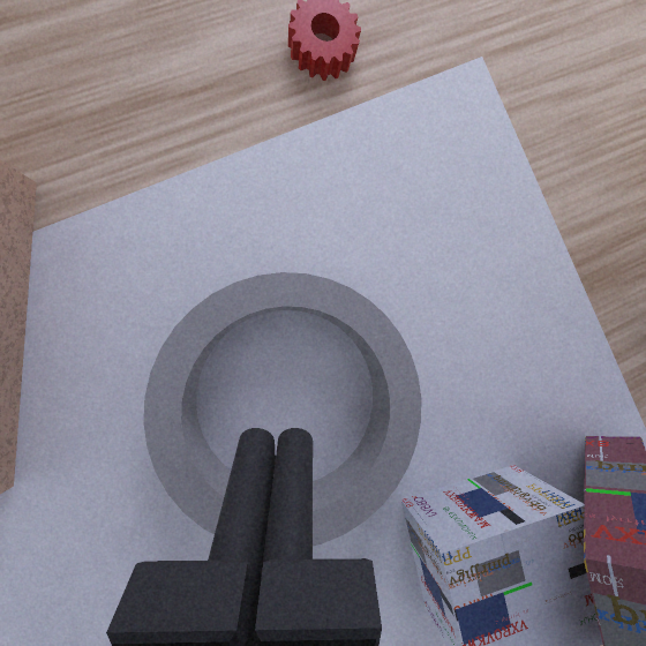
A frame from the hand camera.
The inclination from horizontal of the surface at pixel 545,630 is 0°.
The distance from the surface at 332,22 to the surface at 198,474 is 191 mm.
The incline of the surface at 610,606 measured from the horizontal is 45°.
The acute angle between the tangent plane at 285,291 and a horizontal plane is 0°.
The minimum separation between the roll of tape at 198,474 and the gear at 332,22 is 92 mm.
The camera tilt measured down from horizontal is 82°.
